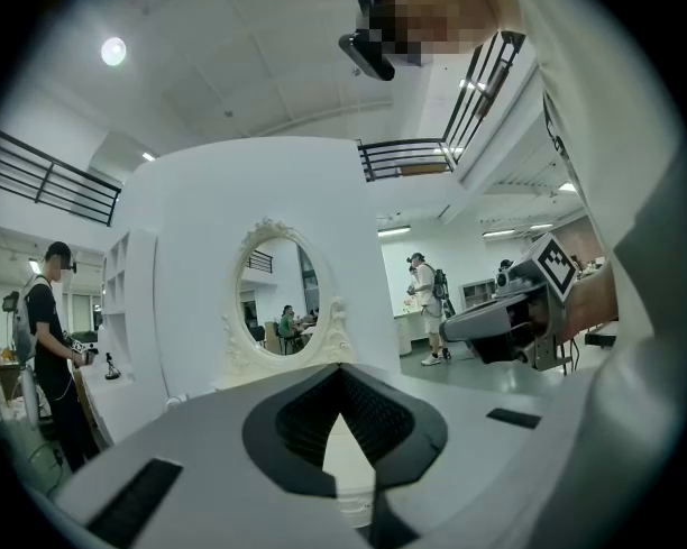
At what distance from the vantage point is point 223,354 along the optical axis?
72.7 cm

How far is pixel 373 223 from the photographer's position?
2.473 ft

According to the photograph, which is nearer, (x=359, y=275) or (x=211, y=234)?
(x=359, y=275)

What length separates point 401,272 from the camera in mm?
3506

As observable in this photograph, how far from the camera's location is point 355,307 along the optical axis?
2.302ft

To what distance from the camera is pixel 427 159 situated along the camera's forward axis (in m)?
2.615

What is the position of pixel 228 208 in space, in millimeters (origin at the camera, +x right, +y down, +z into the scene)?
(-670, -391, 840)

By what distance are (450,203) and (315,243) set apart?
3.005 meters

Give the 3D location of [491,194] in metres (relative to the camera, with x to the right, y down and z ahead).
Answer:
(2.662, -1.449, 2.332)

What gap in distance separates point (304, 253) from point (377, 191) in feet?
7.821

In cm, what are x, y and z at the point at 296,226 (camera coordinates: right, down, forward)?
(-21.9, -22.9, 76.8)

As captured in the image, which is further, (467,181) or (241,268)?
(467,181)

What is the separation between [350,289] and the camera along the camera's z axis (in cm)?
71.4

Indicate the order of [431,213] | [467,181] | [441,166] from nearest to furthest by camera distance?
[467,181] < [441,166] < [431,213]

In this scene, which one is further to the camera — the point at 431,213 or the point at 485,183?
the point at 431,213

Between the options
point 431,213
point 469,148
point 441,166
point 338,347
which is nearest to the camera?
point 338,347

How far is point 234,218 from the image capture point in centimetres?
82.1

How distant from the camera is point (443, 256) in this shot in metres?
3.484

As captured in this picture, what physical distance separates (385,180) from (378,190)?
21.6cm

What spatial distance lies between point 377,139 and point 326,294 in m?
3.689

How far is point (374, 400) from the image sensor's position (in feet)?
0.222

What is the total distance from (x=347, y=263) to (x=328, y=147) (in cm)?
69.9

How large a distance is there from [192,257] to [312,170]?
90.2 centimetres
